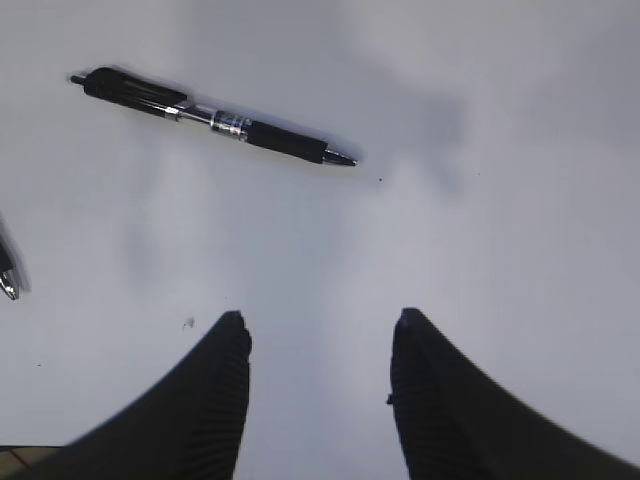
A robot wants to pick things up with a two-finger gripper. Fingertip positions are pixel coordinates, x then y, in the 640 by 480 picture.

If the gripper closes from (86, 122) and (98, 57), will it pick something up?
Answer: No

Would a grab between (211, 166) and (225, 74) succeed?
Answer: Yes

